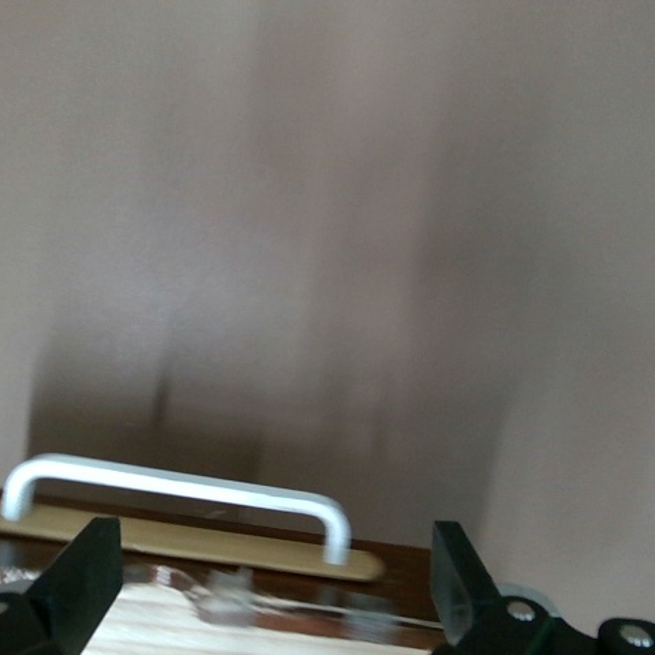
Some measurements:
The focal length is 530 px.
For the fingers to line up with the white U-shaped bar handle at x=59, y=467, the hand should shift 11.4 cm to the left.
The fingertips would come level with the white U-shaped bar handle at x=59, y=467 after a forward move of 9.4 cm.
